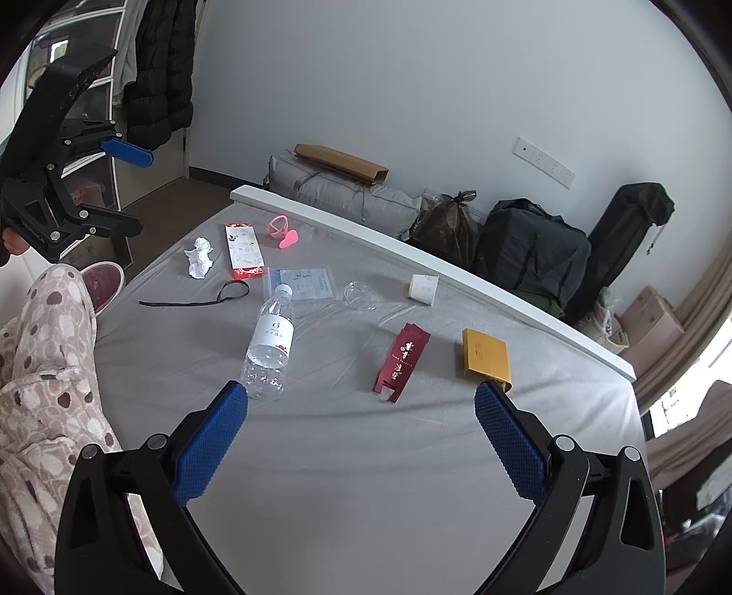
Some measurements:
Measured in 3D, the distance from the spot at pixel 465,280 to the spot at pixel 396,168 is 84 cm.
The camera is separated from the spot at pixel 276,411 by 38 cm.
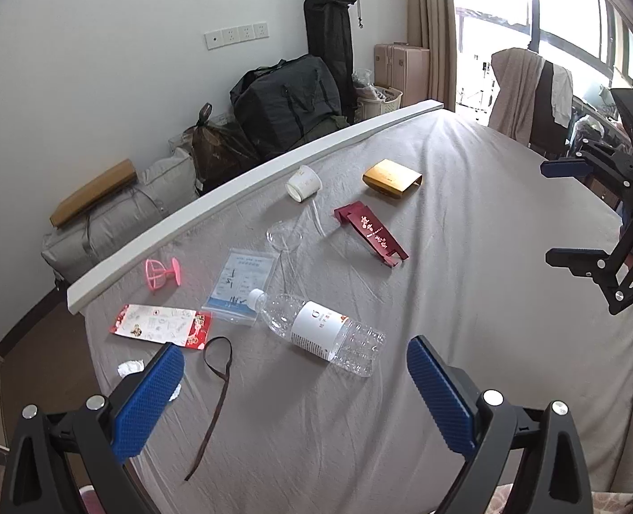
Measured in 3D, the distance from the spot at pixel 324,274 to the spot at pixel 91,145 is 111 cm.
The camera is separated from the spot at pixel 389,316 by 40 cm.
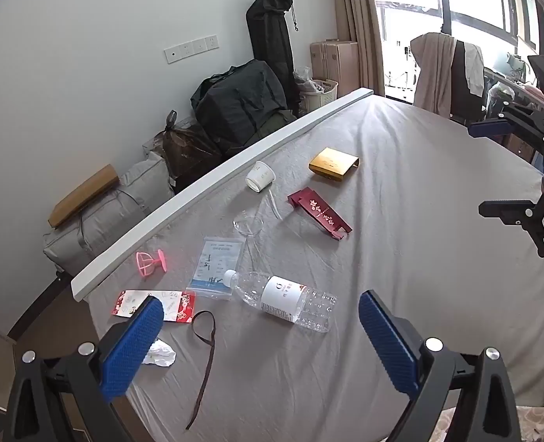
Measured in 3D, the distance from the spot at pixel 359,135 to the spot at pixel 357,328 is 65 cm.
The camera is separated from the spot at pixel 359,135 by 77 cm.
